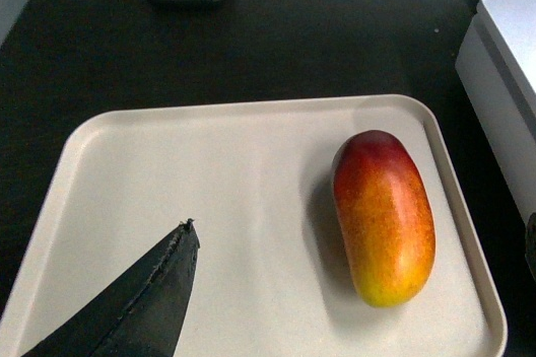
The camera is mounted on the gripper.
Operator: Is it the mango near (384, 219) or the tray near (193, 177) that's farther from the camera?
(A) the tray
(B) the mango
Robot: A
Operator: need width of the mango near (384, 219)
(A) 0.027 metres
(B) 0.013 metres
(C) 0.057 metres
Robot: C
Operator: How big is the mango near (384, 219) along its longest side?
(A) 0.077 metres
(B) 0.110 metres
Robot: B
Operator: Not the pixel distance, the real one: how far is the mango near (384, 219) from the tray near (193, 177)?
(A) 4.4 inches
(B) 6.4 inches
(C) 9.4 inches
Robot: B
